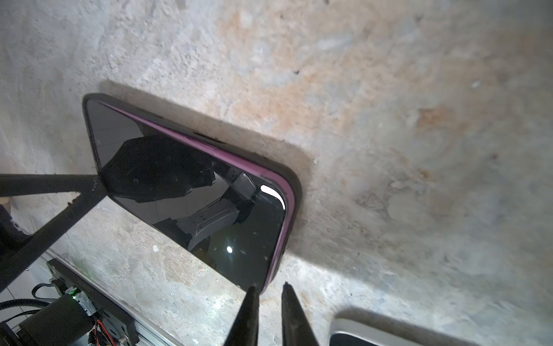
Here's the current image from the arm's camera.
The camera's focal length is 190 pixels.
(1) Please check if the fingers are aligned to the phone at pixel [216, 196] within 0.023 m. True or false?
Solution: false
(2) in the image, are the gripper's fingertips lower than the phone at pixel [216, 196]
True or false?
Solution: True.
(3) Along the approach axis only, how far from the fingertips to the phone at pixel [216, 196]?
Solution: 1.2 in from the fingertips.
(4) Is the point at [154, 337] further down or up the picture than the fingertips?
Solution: The point at [154, 337] is further down in the picture.
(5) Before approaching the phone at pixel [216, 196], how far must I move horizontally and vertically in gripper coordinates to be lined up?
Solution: Move 1.0 in left and 1.4 in up.
